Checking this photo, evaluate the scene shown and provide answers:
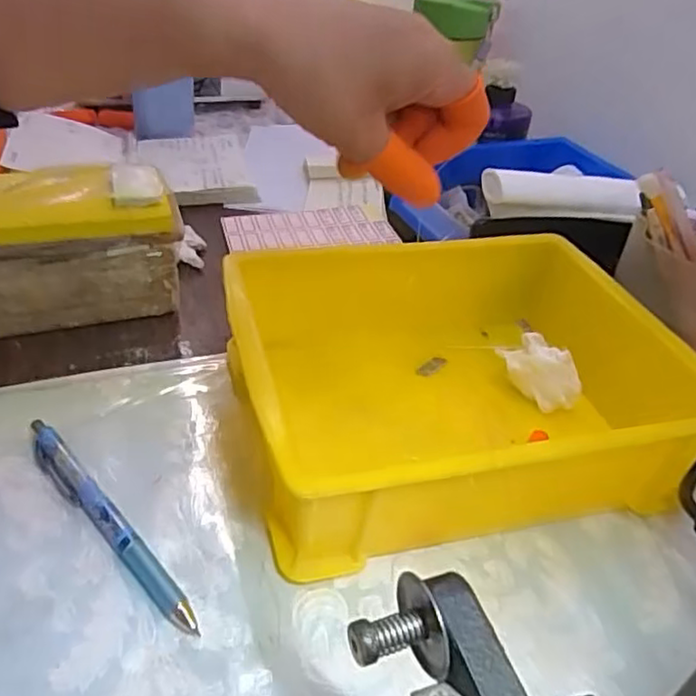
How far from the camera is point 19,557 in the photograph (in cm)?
29.4

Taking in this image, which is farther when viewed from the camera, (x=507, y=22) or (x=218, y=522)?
(x=507, y=22)

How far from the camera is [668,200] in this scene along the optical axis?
0.389 meters

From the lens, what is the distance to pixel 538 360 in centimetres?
40.6

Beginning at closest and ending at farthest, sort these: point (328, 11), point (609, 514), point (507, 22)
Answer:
1. point (328, 11)
2. point (609, 514)
3. point (507, 22)

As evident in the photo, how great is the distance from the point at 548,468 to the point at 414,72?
7.20 inches

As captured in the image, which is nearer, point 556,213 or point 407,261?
point 407,261

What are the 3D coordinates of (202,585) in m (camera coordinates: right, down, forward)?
(-0.068, 0.106, 0.305)

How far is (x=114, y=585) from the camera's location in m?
0.298

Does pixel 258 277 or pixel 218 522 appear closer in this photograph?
pixel 218 522

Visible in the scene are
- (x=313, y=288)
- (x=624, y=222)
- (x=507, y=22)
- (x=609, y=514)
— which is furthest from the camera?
(x=507, y=22)

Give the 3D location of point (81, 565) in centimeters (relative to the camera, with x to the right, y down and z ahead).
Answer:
(-12.3, 9.8, 30.1)

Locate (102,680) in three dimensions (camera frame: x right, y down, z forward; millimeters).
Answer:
(-99, 130, 268)

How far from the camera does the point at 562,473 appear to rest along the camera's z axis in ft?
1.031

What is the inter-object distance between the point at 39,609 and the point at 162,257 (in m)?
0.214

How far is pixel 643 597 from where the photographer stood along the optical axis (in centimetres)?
34.2

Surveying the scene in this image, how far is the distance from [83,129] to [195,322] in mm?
309

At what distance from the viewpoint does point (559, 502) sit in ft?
1.148

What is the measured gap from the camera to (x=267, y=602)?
304 mm

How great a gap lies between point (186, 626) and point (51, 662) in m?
0.055

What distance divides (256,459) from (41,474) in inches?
4.42

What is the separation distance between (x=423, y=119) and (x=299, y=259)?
140mm

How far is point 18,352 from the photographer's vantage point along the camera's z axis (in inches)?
15.59
